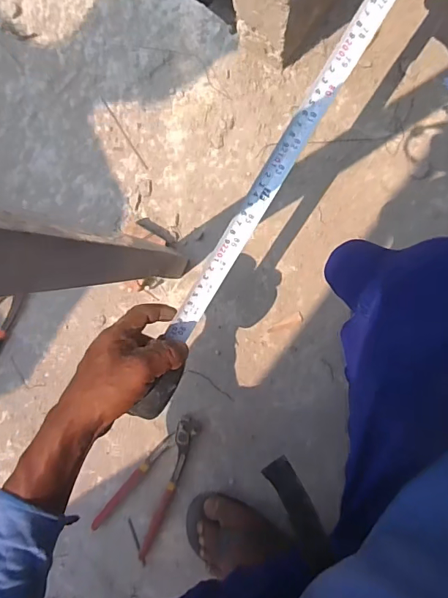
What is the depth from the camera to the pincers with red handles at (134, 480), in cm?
64.0
